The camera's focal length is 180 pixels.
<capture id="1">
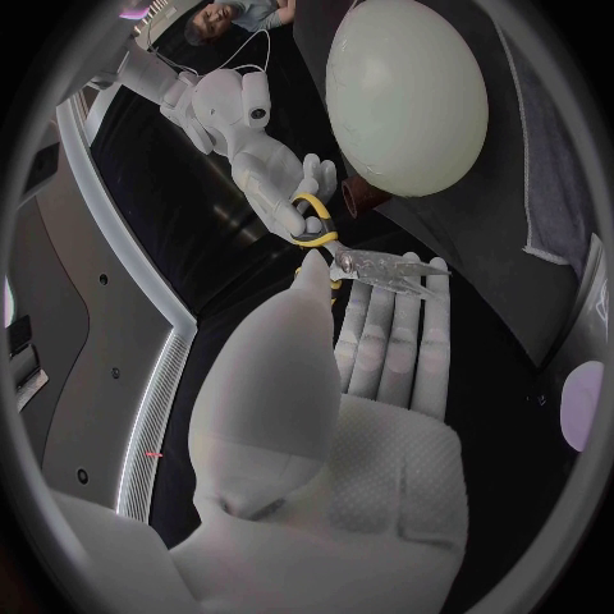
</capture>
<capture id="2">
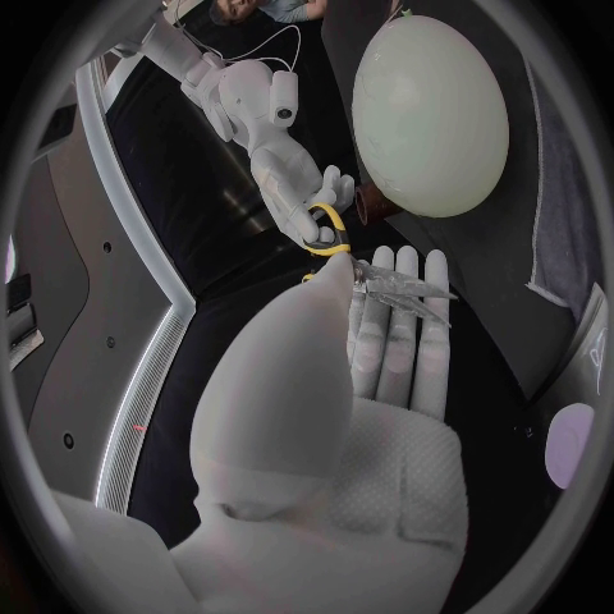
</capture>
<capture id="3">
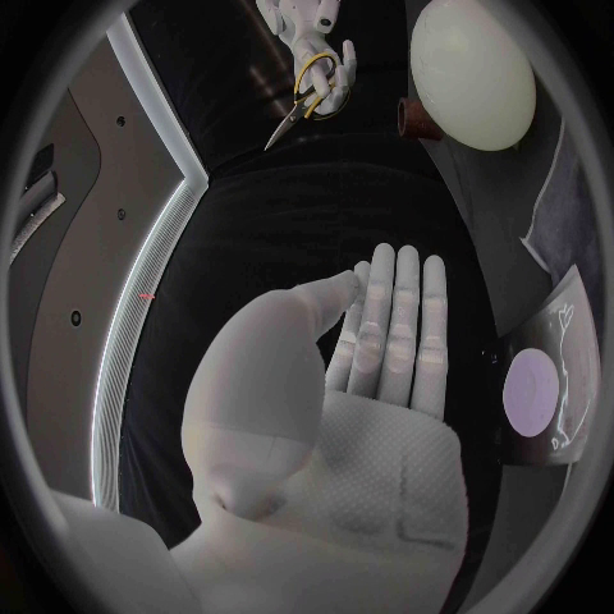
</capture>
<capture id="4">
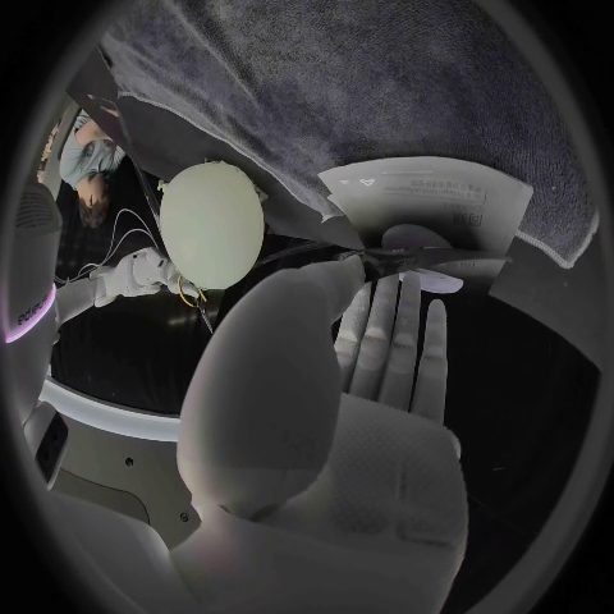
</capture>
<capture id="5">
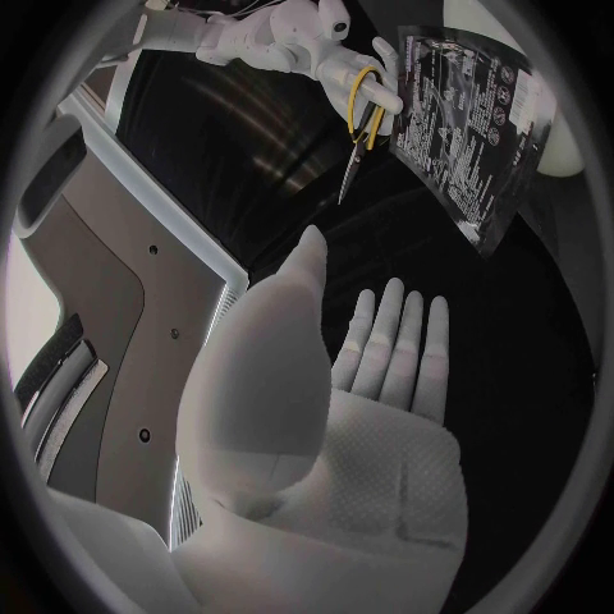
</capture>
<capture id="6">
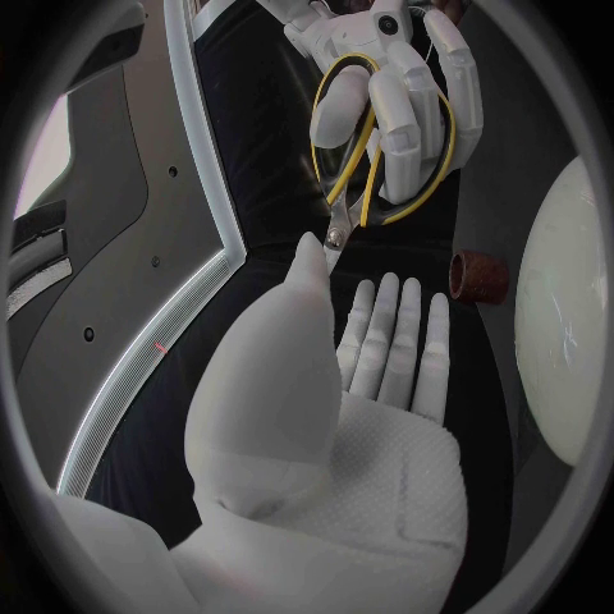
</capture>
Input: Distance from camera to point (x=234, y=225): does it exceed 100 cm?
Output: yes
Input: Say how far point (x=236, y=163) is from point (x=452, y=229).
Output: 167 cm
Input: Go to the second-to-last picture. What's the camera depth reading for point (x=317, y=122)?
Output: 83 cm
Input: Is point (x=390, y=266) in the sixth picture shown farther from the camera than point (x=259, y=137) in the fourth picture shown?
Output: yes
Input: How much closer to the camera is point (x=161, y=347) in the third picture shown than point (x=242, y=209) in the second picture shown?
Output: 35 cm
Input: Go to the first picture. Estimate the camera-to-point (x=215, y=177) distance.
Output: 96 cm
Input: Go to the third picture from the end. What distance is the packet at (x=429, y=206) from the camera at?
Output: 10 cm
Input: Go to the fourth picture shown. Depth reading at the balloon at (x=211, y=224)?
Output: 20 cm
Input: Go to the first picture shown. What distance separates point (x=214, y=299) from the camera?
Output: 149 cm
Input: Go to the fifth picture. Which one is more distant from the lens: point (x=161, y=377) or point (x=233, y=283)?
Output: point (x=233, y=283)
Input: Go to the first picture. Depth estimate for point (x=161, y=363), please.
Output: 109 cm
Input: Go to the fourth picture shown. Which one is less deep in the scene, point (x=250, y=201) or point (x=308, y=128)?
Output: point (x=308, y=128)
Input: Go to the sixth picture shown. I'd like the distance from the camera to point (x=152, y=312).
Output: 96 cm
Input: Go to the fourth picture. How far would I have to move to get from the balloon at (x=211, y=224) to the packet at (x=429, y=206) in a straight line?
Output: 24 cm
